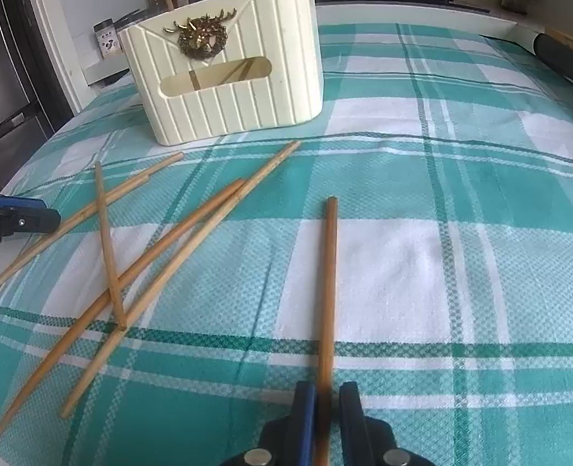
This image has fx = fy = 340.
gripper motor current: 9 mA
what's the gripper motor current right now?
the gripper motor current is 9 mA.
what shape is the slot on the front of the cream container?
it's a long oval with rounded ends.
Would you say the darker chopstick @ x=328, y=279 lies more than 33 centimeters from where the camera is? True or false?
False.
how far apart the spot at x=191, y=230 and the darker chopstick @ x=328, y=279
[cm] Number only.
9.5
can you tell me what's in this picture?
several thin wooden sticks lie on a teal and white plaid cloth, with a ribbed cream container behind them and dark gripper tips at the bottom edge.
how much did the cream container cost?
i can't tell what it cost from a photo.
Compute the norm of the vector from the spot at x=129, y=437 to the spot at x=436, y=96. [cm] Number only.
36.5
